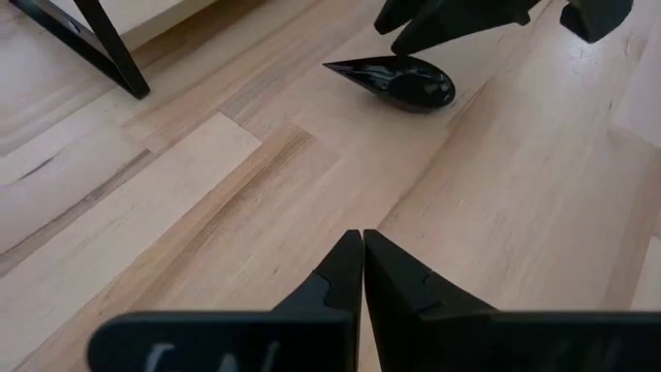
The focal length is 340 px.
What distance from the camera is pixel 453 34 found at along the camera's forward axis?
0.215 meters

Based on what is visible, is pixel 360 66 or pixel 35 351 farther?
pixel 360 66

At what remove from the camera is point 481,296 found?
0.187 meters

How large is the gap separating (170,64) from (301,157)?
0.425ft

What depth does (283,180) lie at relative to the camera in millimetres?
213

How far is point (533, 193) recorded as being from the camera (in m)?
0.221

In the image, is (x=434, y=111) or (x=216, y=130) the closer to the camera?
(x=216, y=130)

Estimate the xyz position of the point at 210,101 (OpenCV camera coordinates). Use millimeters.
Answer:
(-88, -63, 238)

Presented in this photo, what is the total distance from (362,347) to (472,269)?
0.078 m

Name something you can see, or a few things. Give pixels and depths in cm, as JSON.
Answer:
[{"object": "plate", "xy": [398, 80], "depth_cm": 22.7}]

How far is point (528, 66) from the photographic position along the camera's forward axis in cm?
27.9

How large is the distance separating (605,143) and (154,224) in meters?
0.316

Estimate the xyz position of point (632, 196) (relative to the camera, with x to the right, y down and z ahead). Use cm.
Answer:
(20.4, 0.5, 22.5)

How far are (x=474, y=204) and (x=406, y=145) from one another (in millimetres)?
59

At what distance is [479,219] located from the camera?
0.686 feet

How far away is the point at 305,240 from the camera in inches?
7.68

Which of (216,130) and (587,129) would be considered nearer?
(216,130)

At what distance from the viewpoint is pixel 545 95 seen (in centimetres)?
26.5
